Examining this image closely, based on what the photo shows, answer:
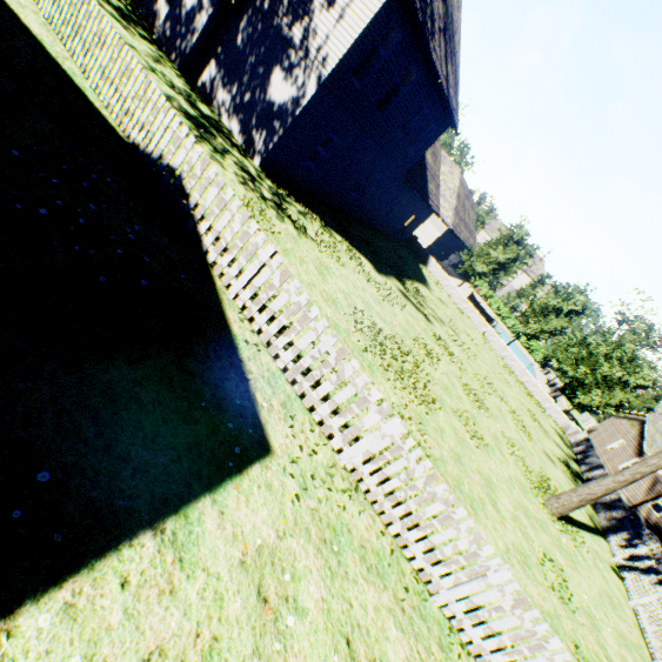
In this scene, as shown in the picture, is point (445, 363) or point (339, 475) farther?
point (445, 363)

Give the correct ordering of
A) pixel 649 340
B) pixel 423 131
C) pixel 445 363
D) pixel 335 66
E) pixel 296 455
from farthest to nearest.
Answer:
pixel 649 340 > pixel 423 131 > pixel 445 363 > pixel 335 66 > pixel 296 455

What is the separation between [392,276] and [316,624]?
55.2 ft

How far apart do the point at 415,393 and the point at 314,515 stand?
636cm

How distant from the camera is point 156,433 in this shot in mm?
4069

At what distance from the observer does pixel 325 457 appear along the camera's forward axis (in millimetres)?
5963

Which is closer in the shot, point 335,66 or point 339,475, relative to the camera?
point 339,475

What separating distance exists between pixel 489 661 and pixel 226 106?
17.4 metres

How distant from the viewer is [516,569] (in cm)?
840

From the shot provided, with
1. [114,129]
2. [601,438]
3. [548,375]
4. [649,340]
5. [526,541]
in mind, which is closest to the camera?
[114,129]

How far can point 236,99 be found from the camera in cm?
1434

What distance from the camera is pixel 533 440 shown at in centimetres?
1897

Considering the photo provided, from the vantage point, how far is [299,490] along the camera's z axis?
5.09 m

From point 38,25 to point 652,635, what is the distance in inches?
912

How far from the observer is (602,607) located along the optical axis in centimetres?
1088

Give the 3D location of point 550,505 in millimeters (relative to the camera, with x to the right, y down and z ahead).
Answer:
(7582, 6047, 13105)

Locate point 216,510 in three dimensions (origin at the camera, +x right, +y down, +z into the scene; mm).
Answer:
(-1245, 1965, 3999)

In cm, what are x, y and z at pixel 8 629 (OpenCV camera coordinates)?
(-213, 198, 236)

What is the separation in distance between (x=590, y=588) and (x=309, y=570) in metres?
11.5

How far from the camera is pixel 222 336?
6.04m

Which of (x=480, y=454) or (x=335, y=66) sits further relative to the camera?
(x=335, y=66)

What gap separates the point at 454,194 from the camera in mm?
39112

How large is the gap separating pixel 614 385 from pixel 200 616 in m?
34.5
